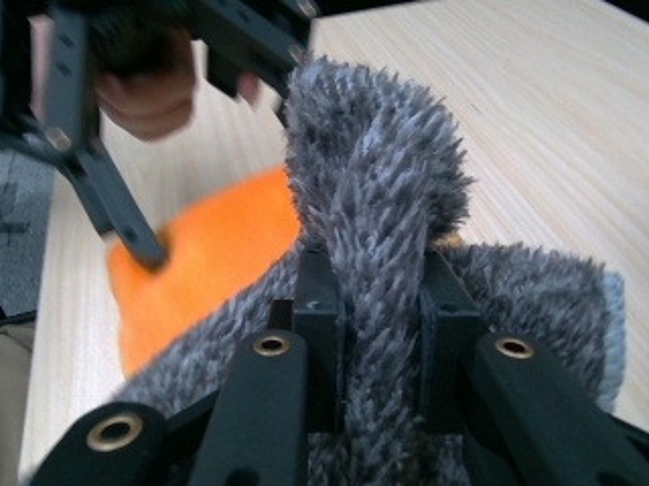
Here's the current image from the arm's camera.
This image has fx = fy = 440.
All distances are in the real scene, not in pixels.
distance point x=327, y=213 to point x=552, y=286 ... 0.050 metres.
nearer to lens (point x=128, y=156 / point x=303, y=29) ... Point x=303, y=29.
larger camera distance point x=552, y=286 or point x=88, y=173 ... Point x=88, y=173.
point x=280, y=268 distance from lens ... 0.095 metres.
estimated depth of point x=327, y=213 ... 0.084 metres.
sensor-to-point x=581, y=320 distance ... 0.090 metres.
